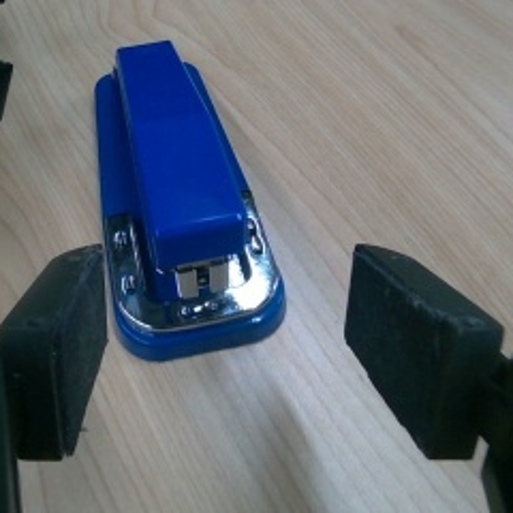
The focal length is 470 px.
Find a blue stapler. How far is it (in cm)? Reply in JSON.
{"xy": [197, 283], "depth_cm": 14.2}
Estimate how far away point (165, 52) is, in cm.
17.0
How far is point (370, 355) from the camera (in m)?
0.092
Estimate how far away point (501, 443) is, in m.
0.066
